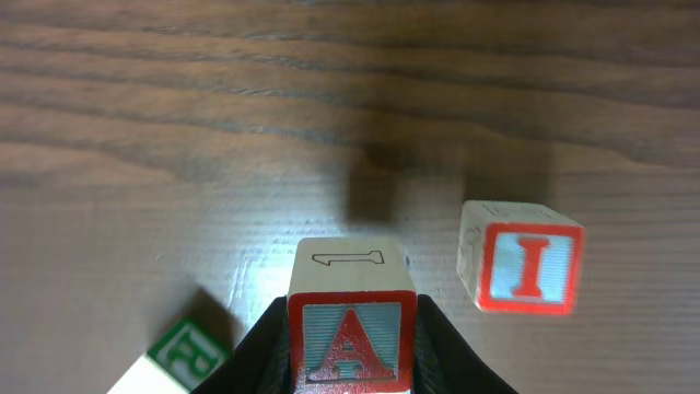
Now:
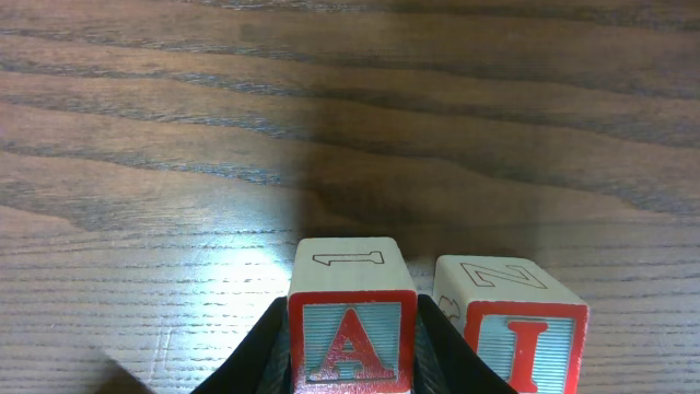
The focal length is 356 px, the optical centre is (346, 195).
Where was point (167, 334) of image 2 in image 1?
[244, 267]
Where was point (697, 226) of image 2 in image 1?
[690, 176]
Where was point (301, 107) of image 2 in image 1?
[354, 81]
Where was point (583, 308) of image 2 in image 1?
[580, 229]
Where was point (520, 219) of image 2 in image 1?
[533, 171]
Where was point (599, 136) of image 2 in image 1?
[602, 100]
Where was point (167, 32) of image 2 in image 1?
[251, 24]
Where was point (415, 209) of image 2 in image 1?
[445, 163]
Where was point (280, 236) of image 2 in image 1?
[335, 185]
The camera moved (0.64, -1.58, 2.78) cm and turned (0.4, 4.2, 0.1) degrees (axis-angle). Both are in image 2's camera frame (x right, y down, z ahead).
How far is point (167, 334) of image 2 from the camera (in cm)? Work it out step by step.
In image 1: (244, 267)
Lens distortion: small
Without the rotation = (244, 267) rotated by (-0.4, -4.2, -0.1) degrees = (215, 272)
Disparity in y = 272 - 334 = -62 px
Pixels from centre = 272 - 195 = 77 px
Depth = (focal length * move down - pixels from centre * move ahead) / disparity = (356 * (-1.58) - 77 * 2.78) / (-62) = (-562.48 - 214.06) / (-62) = -776.54 / (-62) = 12.5 cm
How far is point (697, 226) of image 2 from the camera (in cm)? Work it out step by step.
In image 1: (690, 176)
Lens distortion: small
Without the rotation = (690, 176) rotated by (-0.4, -4.2, -0.1) degrees = (643, 179)
Disparity in x = 643 - 697 = -54 px
Pixels from centre = 643 - 346 = 297 px
Depth = (focal length * move right - pixels from centre * move ahead) / disparity = (356 * 0.64 - 297 * 2.78) / (-54) = (227.84 - 825.66) / (-54) = -597.82 / (-54) = 11.1 cm
